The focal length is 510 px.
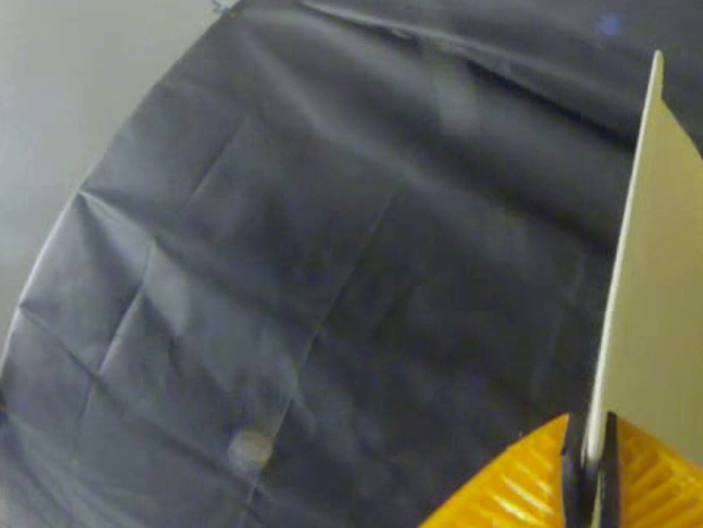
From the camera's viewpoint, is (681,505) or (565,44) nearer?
(681,505)

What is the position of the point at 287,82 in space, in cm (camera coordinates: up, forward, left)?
(43.2, 107.2, 16.8)

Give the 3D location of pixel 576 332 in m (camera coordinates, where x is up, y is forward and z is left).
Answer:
(-0.132, 0.765, -0.353)

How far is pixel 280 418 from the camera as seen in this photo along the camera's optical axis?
0.813 m

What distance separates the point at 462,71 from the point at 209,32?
71.1 centimetres

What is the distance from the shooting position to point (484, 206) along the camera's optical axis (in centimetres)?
87.6

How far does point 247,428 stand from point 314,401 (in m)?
0.136

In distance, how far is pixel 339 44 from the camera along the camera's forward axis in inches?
42.27

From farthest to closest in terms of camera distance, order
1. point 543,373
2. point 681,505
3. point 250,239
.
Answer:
point 250,239, point 543,373, point 681,505

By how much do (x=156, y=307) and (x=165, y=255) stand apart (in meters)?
0.112

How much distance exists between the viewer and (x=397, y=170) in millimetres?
936

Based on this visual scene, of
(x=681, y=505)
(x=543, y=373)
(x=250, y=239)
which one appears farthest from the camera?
(x=250, y=239)

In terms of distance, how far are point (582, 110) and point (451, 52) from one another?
0.321 meters

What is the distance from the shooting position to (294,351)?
84.9cm

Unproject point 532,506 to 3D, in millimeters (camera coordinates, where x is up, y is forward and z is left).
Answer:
(-59, 93, -32)

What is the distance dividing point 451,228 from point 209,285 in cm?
45.7

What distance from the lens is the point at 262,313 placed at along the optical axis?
88.5 cm

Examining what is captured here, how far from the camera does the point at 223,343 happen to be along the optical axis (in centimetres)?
88.0

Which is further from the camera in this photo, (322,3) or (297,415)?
(322,3)

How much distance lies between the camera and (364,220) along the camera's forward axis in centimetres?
91.1

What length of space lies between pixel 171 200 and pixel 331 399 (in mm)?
542

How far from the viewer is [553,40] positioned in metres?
0.840

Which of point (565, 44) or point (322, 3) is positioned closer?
point (565, 44)
